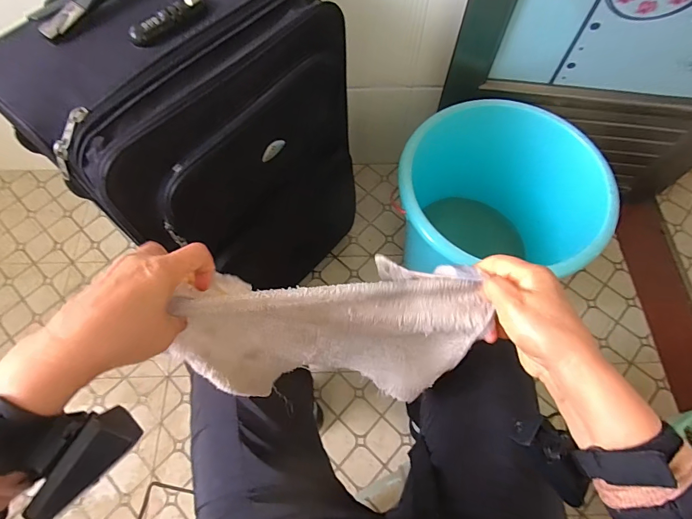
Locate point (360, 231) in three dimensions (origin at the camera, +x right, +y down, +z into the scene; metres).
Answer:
(0.041, -0.077, 1.081)

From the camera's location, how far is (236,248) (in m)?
0.609

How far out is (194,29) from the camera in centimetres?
47.1

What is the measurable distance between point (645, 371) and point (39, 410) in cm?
115.1

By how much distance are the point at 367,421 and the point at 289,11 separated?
2.614 feet

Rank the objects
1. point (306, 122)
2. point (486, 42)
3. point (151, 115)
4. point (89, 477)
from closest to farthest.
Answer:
point (89, 477), point (151, 115), point (306, 122), point (486, 42)

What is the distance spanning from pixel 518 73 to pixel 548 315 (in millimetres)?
683

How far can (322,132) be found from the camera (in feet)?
2.152

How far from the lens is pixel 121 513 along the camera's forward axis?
81.6 cm

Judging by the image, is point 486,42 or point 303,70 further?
point 486,42

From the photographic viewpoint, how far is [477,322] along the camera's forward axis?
0.350 m

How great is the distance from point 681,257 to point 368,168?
872 millimetres

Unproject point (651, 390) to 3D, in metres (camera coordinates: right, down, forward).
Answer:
(0.717, 0.307, 0.913)

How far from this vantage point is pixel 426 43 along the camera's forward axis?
2.661 feet

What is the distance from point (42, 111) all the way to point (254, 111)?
23.6 centimetres

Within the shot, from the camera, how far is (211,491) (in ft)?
1.431

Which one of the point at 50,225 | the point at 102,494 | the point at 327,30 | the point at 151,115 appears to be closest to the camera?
the point at 151,115

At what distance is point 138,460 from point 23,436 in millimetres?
769

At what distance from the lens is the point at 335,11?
53.0 cm

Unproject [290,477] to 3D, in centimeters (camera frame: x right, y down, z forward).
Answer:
(-6.4, 24.8, 44.3)

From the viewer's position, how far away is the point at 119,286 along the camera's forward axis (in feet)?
0.886

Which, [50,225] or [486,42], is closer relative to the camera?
[486,42]

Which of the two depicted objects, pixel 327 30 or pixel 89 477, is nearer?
pixel 89 477
